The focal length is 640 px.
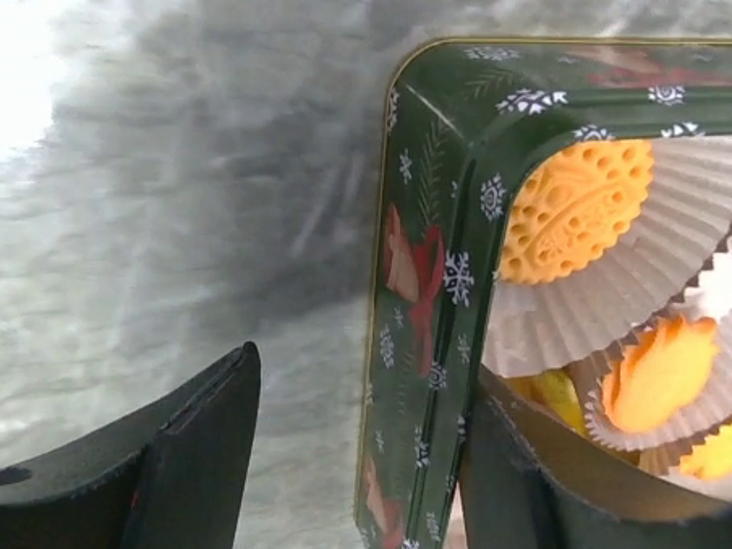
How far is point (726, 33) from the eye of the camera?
0.15 m

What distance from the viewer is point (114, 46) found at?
4.67 inches

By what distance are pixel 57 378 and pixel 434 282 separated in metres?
0.10

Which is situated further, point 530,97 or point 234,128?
point 234,128

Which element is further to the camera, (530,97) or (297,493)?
(297,493)

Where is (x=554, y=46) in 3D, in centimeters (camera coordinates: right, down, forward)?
(4.1, -4.9, 13.7)

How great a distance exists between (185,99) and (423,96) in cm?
4.7

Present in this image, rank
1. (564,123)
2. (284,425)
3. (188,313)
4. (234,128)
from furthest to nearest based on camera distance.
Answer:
(284,425), (188,313), (234,128), (564,123)

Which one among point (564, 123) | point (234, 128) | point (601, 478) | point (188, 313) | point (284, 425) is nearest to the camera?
point (601, 478)

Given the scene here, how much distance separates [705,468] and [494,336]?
0.371 feet

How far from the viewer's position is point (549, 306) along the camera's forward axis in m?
0.16

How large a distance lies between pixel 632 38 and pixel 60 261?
139 mm

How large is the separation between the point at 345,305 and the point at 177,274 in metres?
0.04

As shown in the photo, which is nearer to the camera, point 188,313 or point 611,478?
point 611,478

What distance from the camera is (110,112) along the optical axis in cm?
12.5

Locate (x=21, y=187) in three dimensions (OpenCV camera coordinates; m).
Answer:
(-0.069, -0.017, 0.128)

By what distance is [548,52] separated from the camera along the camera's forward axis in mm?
131

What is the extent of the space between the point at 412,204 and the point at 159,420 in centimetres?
6.4

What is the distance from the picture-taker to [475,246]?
106 mm

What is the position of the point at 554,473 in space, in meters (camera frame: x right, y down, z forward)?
(0.024, 0.025, 0.078)

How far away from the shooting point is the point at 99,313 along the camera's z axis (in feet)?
0.48

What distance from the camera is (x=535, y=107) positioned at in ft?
0.33

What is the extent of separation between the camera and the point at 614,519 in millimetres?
49
